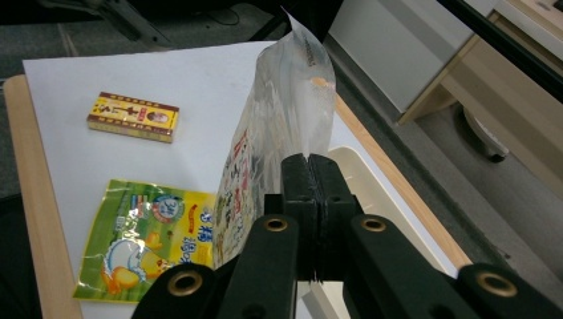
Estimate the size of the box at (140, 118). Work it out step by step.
Real span: about 12.3 cm
Opposite edges: (91, 109), (175, 125)
Apparent span = sqrt((175 - 91)^2 + (125 - 109)^2) = 86 px
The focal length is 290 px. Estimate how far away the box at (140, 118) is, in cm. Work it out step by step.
Depth = focal length * real span / apparent span = 290 * 12.3 / 86 = 41.5 cm
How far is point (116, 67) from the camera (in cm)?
51.3
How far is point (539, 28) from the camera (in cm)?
101.1
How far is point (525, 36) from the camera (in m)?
1.055
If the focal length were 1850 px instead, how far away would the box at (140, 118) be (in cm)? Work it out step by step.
Depth = focal length * real span / apparent span = 1850 * 12.3 / 86 = 264.6 cm
